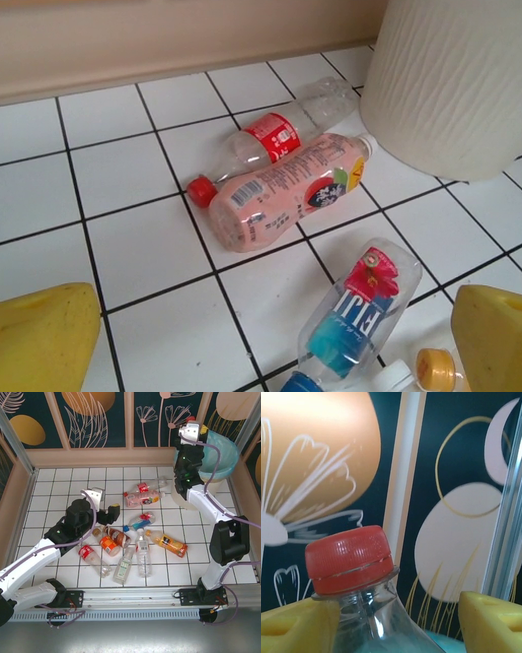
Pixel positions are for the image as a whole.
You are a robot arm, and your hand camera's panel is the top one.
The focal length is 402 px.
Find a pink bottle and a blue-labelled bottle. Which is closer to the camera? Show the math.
Pink bottle: pixel (287, 191), depth: about 37.8 cm
Blue-labelled bottle: pixel (368, 313), depth: about 30.9 cm
Comparison: 30.9 < 37.8
Closer: blue-labelled bottle
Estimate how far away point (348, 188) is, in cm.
41.9
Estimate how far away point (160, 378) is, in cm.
30.9
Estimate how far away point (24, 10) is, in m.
0.456
